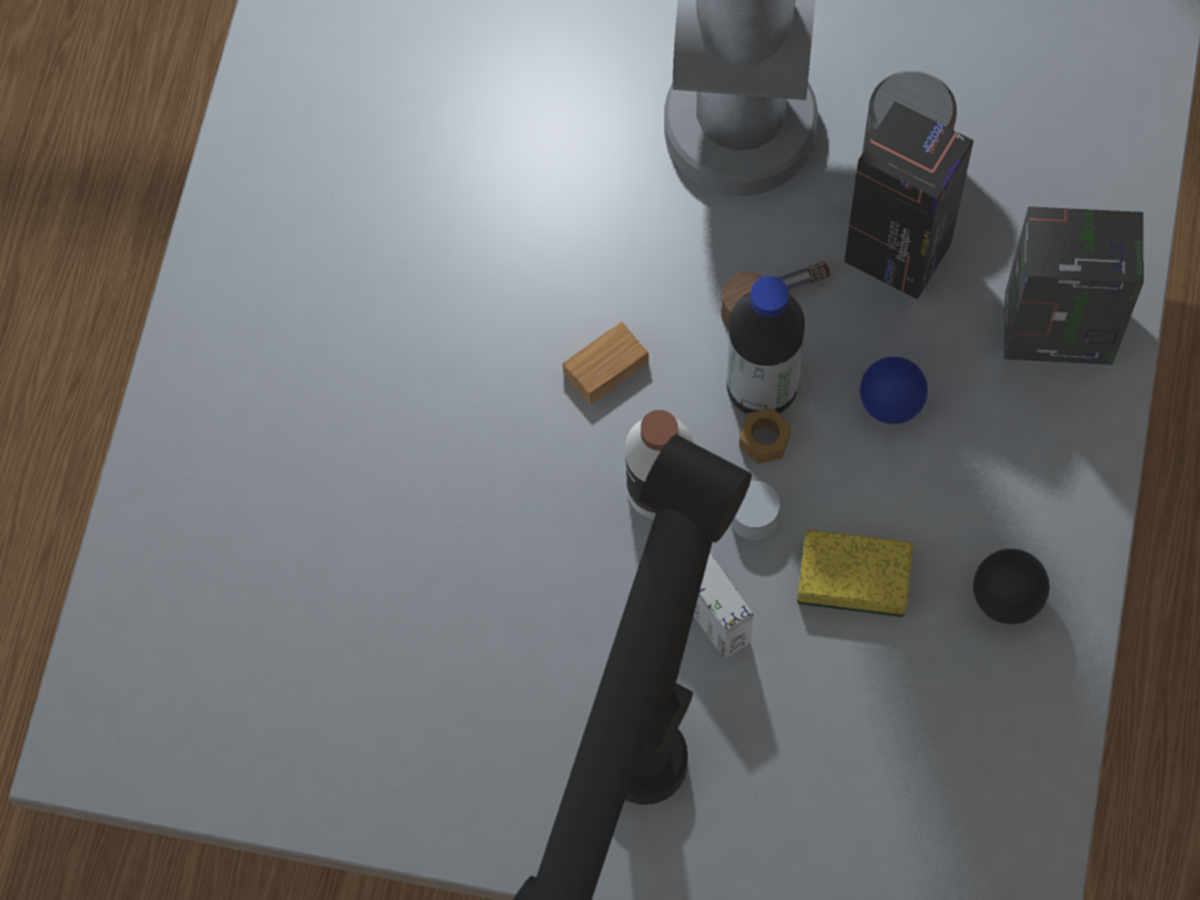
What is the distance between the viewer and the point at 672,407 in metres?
2.297

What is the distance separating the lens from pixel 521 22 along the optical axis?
2440 mm

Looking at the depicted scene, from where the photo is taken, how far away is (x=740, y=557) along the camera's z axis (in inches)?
88.41

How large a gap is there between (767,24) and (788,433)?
1.164ft

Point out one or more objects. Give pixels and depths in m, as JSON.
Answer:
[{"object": "battery", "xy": [806, 275], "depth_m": 2.325}, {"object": "block", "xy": [605, 362], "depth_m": 2.290}]

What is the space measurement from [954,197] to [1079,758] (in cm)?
46.7

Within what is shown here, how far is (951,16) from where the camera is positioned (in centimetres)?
243.2

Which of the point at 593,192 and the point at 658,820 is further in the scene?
the point at 593,192

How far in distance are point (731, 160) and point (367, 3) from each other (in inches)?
14.72

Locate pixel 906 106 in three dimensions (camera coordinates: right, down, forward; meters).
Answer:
(0.257, -0.288, 2.274)

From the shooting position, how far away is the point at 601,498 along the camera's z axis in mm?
2268

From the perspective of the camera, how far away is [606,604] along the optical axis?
223.3 centimetres

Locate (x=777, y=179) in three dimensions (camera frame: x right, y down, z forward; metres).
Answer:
(0.154, -0.235, 2.353)

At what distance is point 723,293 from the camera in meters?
2.292

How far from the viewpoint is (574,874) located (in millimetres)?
1784

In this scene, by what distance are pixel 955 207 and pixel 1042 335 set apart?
129mm

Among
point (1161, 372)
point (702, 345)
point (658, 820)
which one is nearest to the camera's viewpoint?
point (658, 820)

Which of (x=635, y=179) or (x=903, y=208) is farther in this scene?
(x=635, y=179)
